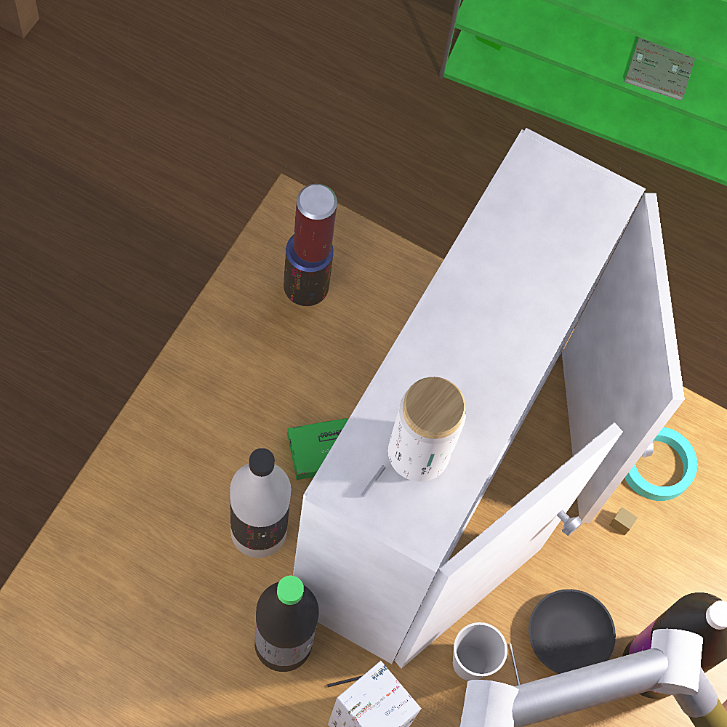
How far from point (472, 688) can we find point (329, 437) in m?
0.553

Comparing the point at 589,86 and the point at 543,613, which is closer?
the point at 543,613

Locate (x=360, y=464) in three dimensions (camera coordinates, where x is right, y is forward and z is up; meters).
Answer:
(-0.003, 1.582, -0.107)

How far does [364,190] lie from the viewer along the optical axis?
10.084 feet

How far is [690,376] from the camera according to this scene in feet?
9.748

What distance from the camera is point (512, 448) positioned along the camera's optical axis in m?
2.120

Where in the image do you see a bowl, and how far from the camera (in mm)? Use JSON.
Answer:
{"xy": [571, 630], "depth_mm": 2023}

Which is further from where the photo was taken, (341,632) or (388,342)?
(388,342)

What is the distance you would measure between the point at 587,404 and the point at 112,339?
1183mm

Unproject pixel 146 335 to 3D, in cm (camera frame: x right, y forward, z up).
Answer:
(-42.1, 291.6, 5.4)

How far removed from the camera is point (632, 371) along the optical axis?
1796 mm

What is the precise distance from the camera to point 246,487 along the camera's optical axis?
72.15 inches

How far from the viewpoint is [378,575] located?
1663 millimetres

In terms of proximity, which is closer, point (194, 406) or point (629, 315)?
point (629, 315)

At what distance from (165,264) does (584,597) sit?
1281 mm

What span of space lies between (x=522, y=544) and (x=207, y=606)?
1.484 ft

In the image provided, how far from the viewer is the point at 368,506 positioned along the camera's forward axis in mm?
1566

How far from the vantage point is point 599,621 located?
202.3 centimetres
